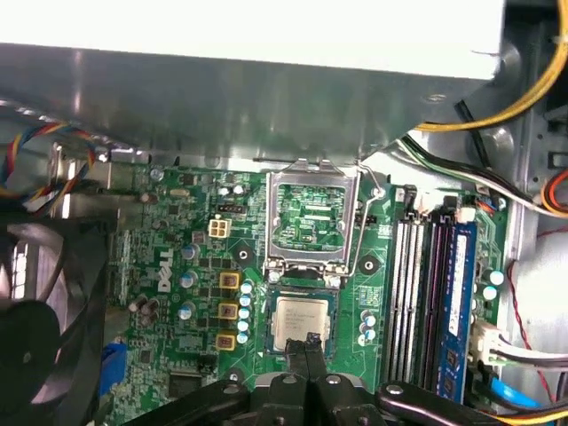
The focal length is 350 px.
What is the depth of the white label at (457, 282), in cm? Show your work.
Actual size ≈ 5.3 cm
Edge pixels: (452, 333), (462, 235)
Apparent size = sqrt((462 - 452)^2 + (333 - 235)^2) = 99 px
Distance = focal length * actual size / apparent size = 350 * 5.3 / 99 = 18.7 cm
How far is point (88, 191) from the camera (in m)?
0.181
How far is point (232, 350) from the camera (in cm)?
20.4
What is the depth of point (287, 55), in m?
0.068
